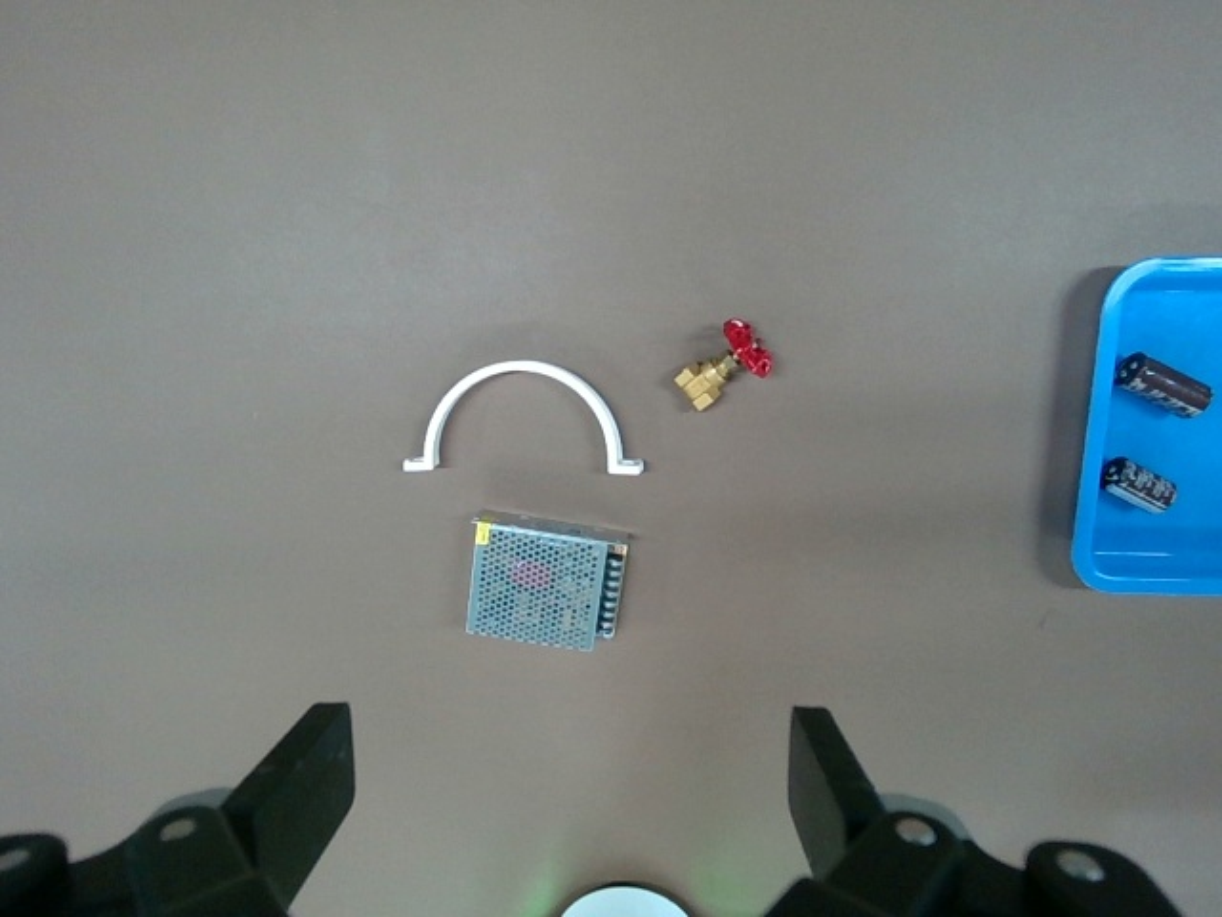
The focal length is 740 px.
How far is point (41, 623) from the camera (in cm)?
68.8
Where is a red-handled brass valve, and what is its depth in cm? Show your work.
Position in the image: (701, 381)
Edges: (687, 395), (757, 339)
Span in the image = sqrt((757 - 687)^2 + (395 - 339)^2) = 90 px
Physical span: about 7.0 cm
Distance = focal length * physical span / span in the image = 740 * 7.0 / 90 = 57.6 cm
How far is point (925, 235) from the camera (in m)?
0.580
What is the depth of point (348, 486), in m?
0.646
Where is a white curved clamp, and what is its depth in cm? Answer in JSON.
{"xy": [617, 467], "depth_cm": 60.6}
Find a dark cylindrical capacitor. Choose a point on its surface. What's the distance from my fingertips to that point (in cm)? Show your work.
Where the fingertips would meet: at (570, 746), depth: about 16.4 cm
Dark cylindrical capacitor: at (1131, 482), depth: about 57.8 cm
Forward = object depth - fingertip depth = 57.8 - 16.4 = 41.4 cm
Right of the fingertips: about 41.5 cm
Down from the fingertips: about -5.0 cm
Total distance = sqrt(forward^2 + right^2 + down^2) = sqrt(41.4^2 + 41.5^2 + (-5.0)^2) = 58.8 cm
